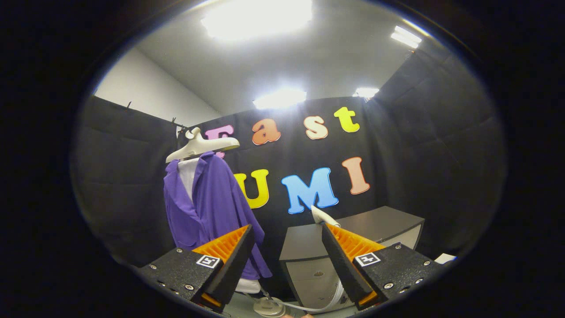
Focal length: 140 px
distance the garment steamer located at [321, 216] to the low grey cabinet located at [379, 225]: 26.9 cm.
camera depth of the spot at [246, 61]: 154.3 cm.
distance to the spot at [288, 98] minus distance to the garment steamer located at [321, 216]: 205.8 cm.
